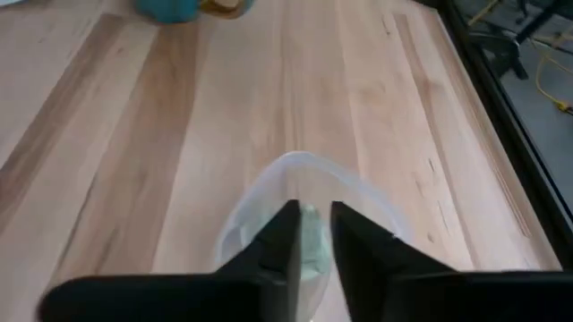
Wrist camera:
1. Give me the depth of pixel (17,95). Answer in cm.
~18.1 cm
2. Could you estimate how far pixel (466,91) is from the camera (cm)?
~35.1 cm
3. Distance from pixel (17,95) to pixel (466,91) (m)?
~0.426 m
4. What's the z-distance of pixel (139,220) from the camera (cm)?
~16.5 cm
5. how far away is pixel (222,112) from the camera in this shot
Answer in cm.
~22.3 cm
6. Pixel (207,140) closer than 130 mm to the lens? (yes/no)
no
